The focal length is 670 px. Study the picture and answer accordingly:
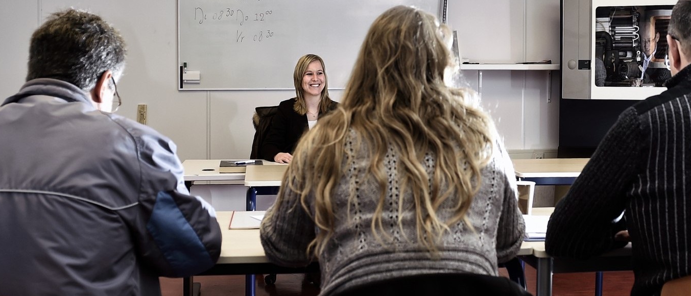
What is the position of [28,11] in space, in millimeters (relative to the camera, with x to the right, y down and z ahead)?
(-2334, -1002, 4979)

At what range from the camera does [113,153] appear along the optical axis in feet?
4.51

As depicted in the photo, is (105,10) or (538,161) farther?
(105,10)

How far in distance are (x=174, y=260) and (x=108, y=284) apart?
0.17 metres

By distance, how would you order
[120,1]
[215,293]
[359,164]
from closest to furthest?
[359,164], [215,293], [120,1]

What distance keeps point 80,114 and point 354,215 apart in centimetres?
63

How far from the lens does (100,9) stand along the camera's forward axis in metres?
5.00

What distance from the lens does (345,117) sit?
1293 mm

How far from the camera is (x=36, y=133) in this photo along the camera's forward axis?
54.0 inches

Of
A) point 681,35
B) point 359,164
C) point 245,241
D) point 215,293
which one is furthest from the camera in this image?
point 215,293

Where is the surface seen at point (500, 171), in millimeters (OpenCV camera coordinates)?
(306, 47, 1318)

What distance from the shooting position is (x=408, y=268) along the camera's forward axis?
1174 mm

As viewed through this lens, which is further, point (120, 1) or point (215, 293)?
point (120, 1)

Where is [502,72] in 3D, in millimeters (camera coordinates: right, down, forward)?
(1278, -612, 5408)

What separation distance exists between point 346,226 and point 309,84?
2.99 m

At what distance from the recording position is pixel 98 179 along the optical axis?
1353 millimetres

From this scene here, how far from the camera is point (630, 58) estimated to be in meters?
4.90

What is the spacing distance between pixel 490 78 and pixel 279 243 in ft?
13.9

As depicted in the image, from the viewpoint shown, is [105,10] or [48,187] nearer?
[48,187]

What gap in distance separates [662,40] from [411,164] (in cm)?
439

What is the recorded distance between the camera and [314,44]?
515cm

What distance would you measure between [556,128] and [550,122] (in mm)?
76

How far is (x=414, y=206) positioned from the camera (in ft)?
3.93
